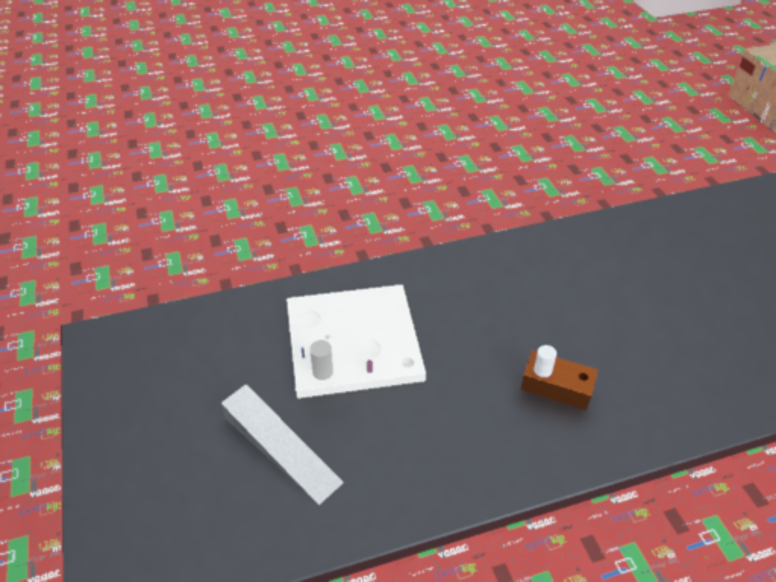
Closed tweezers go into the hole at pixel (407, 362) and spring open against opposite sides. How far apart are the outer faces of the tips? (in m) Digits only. 0.020
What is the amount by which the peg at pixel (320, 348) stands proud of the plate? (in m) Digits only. 0.053
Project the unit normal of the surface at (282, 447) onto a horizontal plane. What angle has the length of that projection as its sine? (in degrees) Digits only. 11
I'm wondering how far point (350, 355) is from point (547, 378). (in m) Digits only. 0.282
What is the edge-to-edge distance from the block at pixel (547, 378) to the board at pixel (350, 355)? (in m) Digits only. 0.136
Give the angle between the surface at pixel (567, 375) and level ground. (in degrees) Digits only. 0
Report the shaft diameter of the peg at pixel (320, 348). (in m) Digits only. 0.031
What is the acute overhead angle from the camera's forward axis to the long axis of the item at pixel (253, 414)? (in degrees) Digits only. 47
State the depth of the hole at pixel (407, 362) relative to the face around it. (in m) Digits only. 0.013
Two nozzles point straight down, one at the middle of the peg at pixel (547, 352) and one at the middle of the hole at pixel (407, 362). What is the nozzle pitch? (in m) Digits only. 0.191
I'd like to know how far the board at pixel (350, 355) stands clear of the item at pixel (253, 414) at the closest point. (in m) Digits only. 0.049
